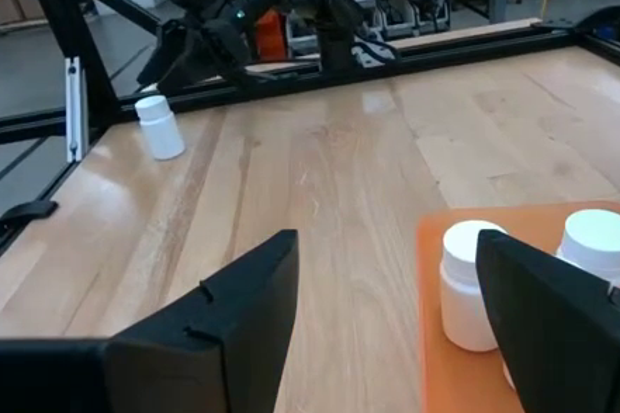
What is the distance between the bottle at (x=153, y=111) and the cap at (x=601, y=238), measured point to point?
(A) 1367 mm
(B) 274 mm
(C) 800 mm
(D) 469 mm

(D) 469 mm

